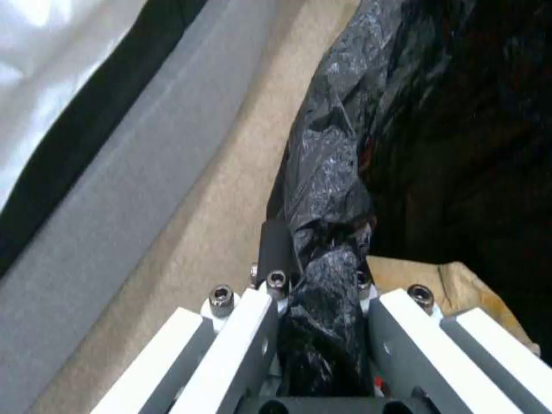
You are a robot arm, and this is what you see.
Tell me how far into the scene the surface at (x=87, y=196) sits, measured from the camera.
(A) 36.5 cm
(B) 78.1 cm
(A) 36.5 cm
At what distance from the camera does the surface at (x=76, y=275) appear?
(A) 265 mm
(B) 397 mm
(B) 397 mm
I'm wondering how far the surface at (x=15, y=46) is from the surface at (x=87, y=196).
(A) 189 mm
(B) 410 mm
(A) 189 mm
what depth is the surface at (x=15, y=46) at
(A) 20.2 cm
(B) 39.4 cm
(A) 20.2 cm
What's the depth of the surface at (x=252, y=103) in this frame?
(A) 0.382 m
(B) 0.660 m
(B) 0.660 m
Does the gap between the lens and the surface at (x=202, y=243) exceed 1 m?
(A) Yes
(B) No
(B) No
